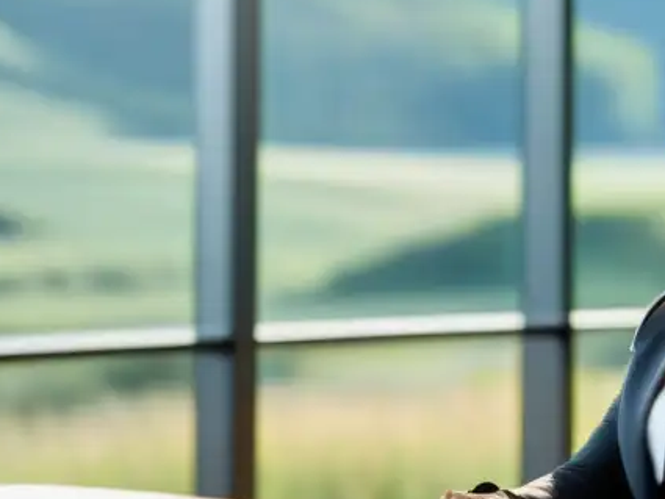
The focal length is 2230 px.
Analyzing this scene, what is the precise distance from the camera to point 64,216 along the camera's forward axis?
5.77 metres

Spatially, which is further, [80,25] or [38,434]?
[80,25]

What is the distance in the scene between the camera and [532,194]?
4.79 meters

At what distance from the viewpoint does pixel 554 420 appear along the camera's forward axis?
189 inches

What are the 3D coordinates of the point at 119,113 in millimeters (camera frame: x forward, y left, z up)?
(5949, 560, 358)

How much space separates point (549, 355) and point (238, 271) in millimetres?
842

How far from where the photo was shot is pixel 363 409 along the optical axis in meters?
5.08

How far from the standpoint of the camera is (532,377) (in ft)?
15.8

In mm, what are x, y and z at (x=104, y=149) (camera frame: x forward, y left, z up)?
(5908, 597, 261)

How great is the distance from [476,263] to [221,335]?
183cm

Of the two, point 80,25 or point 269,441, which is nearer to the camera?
point 269,441

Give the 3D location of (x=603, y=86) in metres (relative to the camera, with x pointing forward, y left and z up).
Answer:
(6.75, -0.82, 0.49)

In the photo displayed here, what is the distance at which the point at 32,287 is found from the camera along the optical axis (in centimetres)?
557

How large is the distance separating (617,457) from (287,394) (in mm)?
1650

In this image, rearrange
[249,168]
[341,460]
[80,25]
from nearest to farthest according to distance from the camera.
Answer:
1. [249,168]
2. [341,460]
3. [80,25]

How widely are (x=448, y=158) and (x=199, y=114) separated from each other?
2124 mm

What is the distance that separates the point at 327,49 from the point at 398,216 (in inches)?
23.9

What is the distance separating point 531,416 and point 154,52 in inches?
78.5

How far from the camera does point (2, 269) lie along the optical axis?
552 centimetres

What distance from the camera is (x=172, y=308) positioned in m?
5.41

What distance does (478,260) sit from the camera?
19.9ft

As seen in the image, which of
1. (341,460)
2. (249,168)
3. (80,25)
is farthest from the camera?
(80,25)

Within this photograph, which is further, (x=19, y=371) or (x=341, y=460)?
(x=341, y=460)
